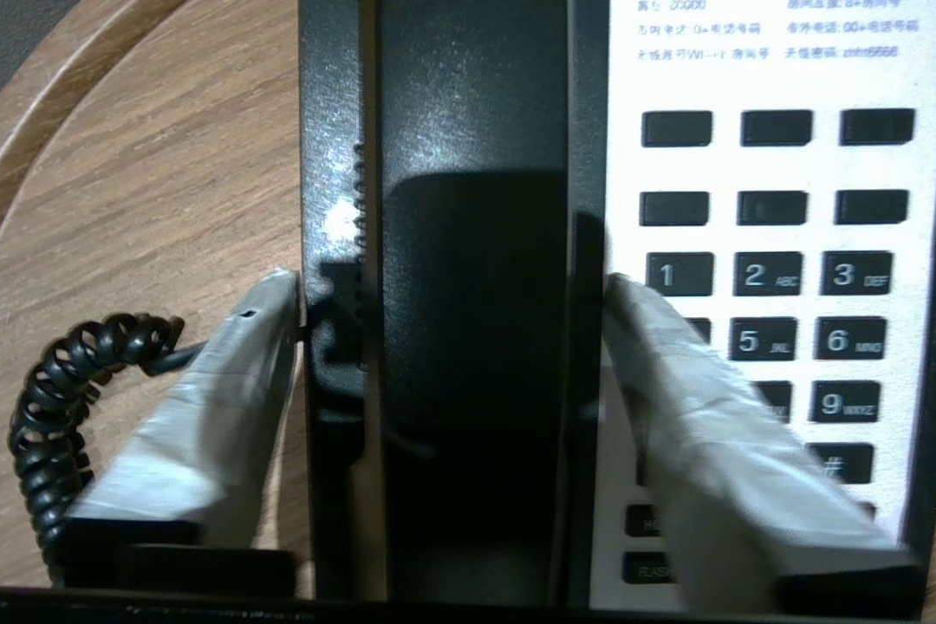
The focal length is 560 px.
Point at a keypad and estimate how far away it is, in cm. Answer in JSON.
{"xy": [769, 269], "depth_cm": 12.2}
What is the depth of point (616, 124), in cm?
11.9
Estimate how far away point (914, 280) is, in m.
0.122
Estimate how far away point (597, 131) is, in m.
0.119
